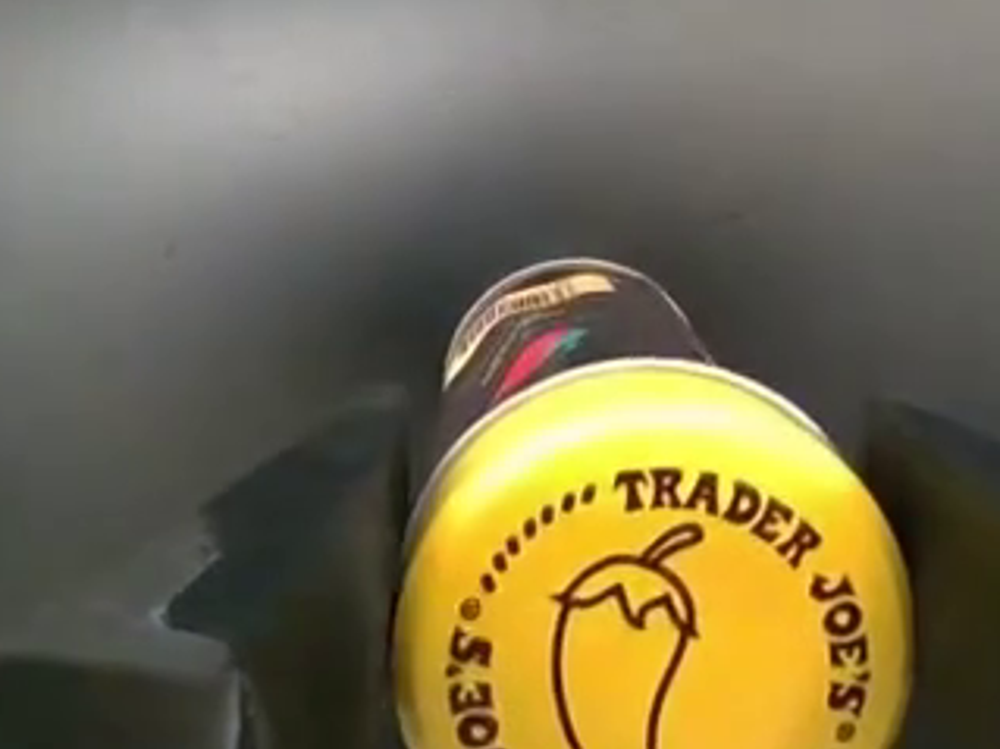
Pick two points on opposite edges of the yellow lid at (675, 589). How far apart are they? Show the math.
True size: about 4.1 cm
Edge pixels: (405, 589), (904, 589)
Size in pixels = 904 - 405 = 499 px
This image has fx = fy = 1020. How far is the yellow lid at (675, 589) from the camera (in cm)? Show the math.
Distance = focal length * true size / size in pixels = 1020 * 4.1 / 499 = 8.4 cm
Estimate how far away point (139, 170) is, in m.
0.191
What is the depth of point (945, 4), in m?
0.191
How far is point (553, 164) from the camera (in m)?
0.192
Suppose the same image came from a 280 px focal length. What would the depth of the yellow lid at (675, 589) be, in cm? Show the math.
Distance = focal length * true size / size in pixels = 280 * 4.1 / 499 = 2.3 cm
